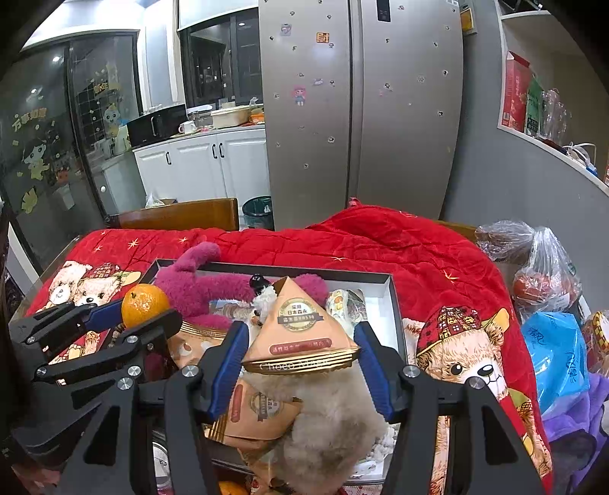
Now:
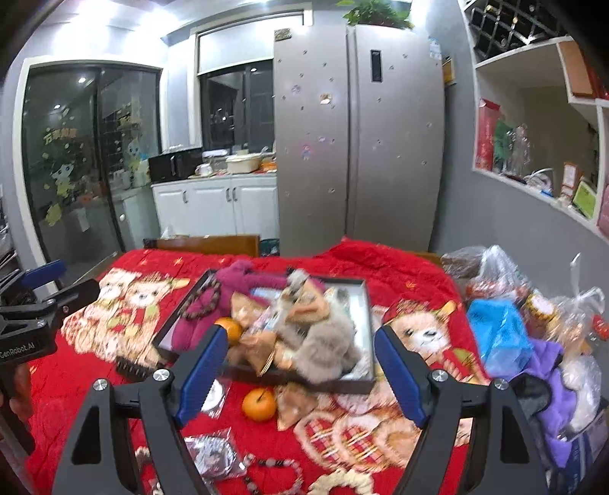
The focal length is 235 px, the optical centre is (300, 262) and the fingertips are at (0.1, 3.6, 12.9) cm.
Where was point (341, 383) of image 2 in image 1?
[352, 483]
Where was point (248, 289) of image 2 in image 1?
[200, 303]
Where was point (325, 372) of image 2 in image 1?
[328, 486]
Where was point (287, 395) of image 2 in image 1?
out of view
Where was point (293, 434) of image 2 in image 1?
out of view
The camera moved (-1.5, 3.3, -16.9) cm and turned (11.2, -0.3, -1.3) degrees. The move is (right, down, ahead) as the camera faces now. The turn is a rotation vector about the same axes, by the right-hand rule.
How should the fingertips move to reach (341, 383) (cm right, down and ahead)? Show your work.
In image 1: (352, 483)
Lens distortion: too large to triangulate
Depth ≈ 24.1 cm
Right of the camera ≈ 4.7 cm
Down from the camera ≈ 13.8 cm
From the fingertips = (right, down, depth) - fingertips = (4.7, 13.8, 24.1) - (0.1, 3.6, 12.9) = (4.6, 10.2, 11.2) cm
Between the fingers? no
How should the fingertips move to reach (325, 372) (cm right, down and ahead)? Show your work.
In image 1: (328, 486)
Lens distortion: too large to triangulate
Depth ≈ 23.3 cm
Right of the camera ≈ 2.8 cm
Down from the camera ≈ 11.9 cm
From the fingertips = (right, down, depth) - fingertips = (2.8, 11.9, 23.3) - (0.1, 3.6, 12.9) = (2.7, 8.3, 10.4) cm
Between the fingers? no
